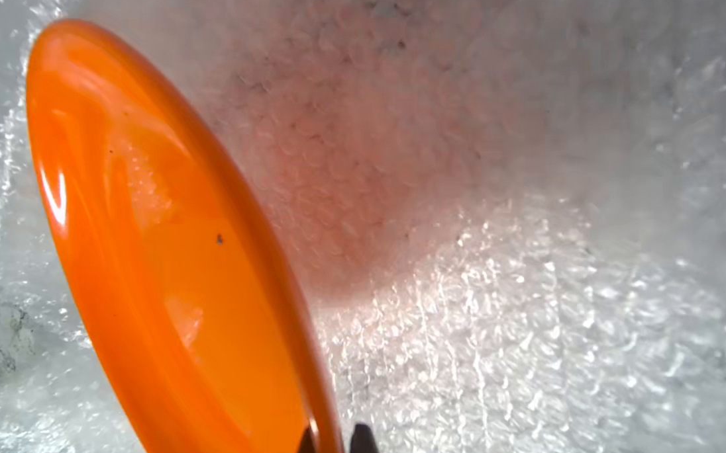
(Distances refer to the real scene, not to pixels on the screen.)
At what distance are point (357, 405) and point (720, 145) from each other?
150mm

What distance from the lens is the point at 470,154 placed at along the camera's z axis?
0.452 feet

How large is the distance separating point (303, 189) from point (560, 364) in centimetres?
10.4

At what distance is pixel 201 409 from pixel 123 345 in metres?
0.038

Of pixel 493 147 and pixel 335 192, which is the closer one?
pixel 493 147

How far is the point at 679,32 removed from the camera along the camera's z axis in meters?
0.105

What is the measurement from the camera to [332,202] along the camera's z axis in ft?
0.554

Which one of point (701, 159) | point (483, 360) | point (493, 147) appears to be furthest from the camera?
point (483, 360)

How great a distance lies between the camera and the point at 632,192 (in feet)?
0.394

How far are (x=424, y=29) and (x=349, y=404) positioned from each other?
0.144m

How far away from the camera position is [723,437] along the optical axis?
12.8cm

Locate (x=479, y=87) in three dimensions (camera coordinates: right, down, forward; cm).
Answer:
(3.4, -3.8, 13.0)

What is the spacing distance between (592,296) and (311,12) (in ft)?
0.401

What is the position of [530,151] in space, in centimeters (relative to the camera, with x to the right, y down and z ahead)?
(4.7, -2.1, 12.9)

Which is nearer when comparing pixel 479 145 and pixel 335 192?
pixel 479 145

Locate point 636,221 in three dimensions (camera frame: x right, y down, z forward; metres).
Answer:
(0.072, -0.002, 0.122)

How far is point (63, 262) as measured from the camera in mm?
158

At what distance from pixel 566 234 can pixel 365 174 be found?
0.066m

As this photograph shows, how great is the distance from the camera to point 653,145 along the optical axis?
4.51 inches

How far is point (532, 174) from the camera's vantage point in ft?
0.429

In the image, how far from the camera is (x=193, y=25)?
0.583ft

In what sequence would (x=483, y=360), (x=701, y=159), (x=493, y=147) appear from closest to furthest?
1. (x=701, y=159)
2. (x=493, y=147)
3. (x=483, y=360)

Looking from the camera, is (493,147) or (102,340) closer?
(493,147)
